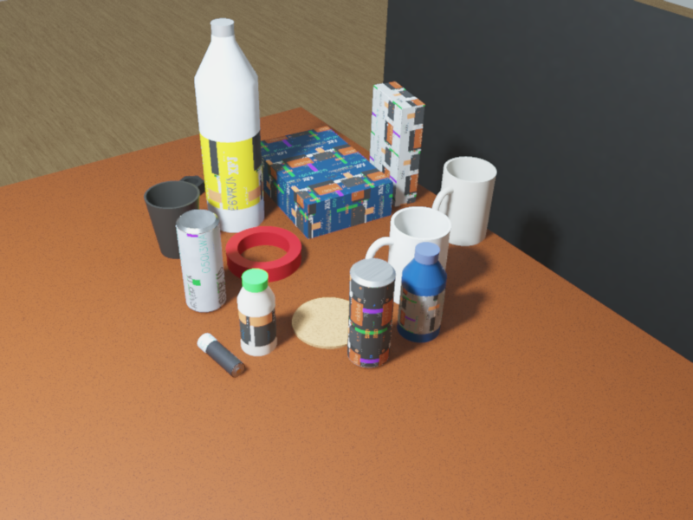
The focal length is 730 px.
Which of the two, the bottle at column 230, row 132 or the battery at column 221, row 355, is further from the camera?
=> bottle
Out of the cup at column 169, row 217 and the spot at column 548, row 499, which is closer in?
=> spot at column 548, row 499
which one closer to camera, the can at column 371, row 312 or the spot at column 229, row 230?
=> can at column 371, row 312
Estimate how far from the lens the spot at column 335, row 227 is. Report lengths in centimeters. Digits only.
=> 113.1
If I'm looking through this camera, how far away is the spot at column 478, row 224? Report lengths in centimeters. Digits only.
=> 109.7
What's the depth to the spot at column 178, row 172? Report lengths in centimeters. Digits only.
=> 127.1
The spot at column 261, row 338 — depth? Report lengths in centimeters. Digits only.
=> 89.0
